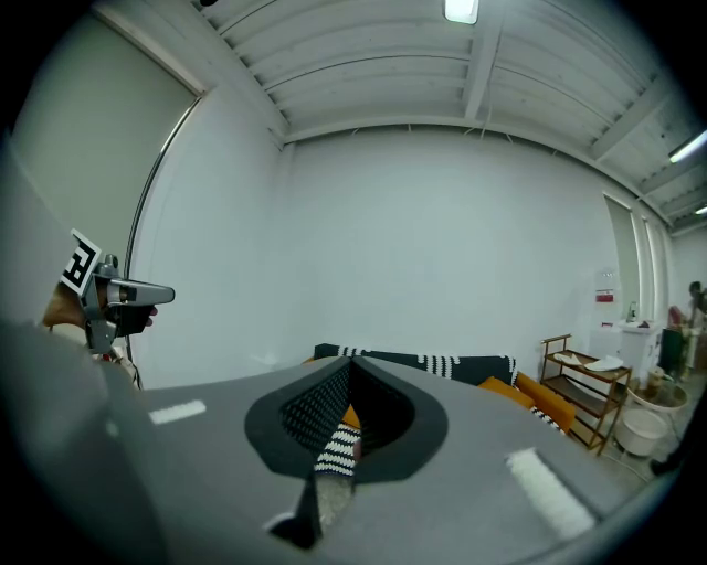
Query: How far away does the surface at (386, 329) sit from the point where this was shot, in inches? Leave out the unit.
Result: 47.6
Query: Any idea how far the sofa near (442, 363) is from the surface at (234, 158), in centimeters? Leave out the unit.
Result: 227.3
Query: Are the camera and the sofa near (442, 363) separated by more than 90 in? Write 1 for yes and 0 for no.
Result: 0
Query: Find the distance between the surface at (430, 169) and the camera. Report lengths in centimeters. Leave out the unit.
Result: 123.7
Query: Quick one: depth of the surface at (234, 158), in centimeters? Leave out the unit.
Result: 102.7
